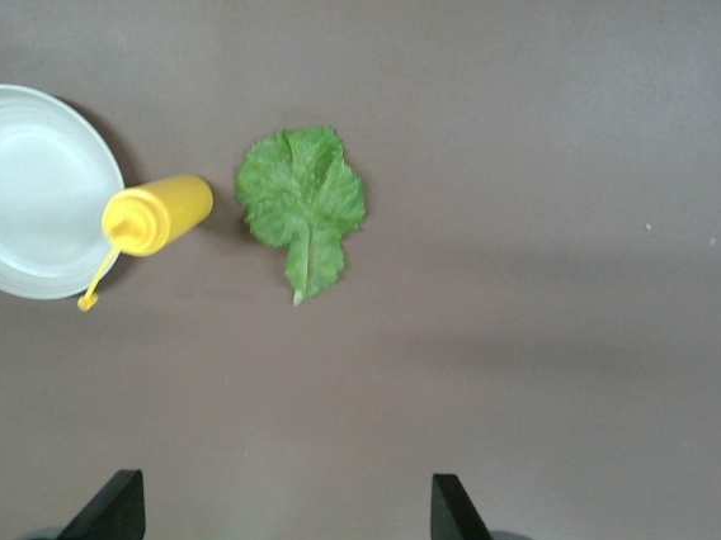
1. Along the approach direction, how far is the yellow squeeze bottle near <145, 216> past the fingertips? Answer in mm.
Around 186 mm forward.
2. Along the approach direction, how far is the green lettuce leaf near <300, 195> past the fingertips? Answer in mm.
Around 310 mm forward.
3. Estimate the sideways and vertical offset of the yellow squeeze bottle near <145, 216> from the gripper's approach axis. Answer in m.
Shift 0.110 m to the left and 0.101 m up.
